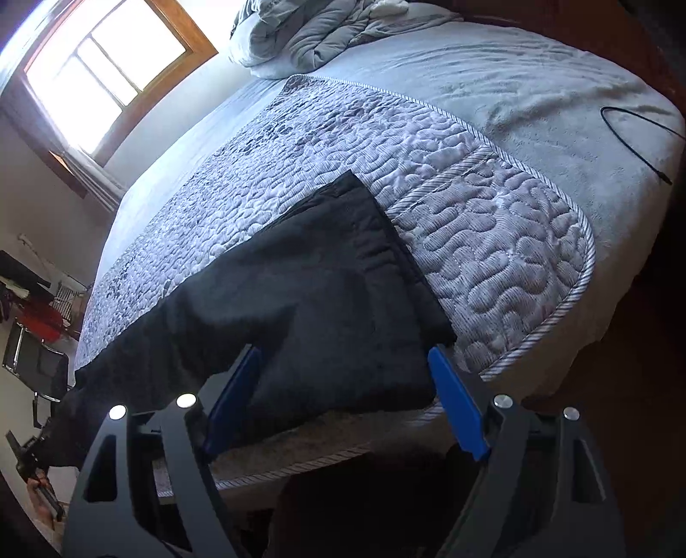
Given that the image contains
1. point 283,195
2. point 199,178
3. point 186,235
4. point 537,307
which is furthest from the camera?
point 199,178

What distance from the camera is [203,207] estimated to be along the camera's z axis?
0.438m

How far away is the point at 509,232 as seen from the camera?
16.9 centimetres

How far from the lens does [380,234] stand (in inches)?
8.49

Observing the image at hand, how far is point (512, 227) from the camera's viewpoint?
16.9 centimetres

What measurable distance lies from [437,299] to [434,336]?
31 mm

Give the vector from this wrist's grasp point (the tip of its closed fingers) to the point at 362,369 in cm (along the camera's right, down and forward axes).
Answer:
(1.0, 1.8, 2.6)

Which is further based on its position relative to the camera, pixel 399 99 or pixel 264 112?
pixel 264 112

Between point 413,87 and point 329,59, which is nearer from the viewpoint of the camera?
point 413,87

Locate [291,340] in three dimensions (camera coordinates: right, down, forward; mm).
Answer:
(-39, 43, 186)

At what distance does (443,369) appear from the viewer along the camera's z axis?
0.097 m

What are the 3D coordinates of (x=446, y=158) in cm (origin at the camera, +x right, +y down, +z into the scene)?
(10.3, -12.4, 23.0)

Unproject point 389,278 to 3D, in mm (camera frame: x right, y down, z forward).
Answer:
(32, -2, 186)

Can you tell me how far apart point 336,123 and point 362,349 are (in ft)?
1.152

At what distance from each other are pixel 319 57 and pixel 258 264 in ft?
2.711

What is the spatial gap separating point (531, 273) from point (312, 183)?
250 millimetres

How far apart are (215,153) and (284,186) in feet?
1.669

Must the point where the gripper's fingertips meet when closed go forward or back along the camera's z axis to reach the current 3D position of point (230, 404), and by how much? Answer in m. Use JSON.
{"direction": "back", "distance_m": 0.051}

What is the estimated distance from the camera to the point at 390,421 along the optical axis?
159mm

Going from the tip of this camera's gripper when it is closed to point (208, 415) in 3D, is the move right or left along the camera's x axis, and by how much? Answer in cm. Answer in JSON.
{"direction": "left", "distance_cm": 4.4}

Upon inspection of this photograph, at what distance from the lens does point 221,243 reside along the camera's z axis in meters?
0.329

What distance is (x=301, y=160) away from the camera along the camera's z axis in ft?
1.116

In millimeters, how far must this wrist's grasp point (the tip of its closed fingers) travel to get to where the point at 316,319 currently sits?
61

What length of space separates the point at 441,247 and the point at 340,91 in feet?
1.481

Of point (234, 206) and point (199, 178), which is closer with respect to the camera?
point (234, 206)

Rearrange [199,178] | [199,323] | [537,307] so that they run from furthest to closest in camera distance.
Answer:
[199,178] > [199,323] > [537,307]

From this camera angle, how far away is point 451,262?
18.4 cm
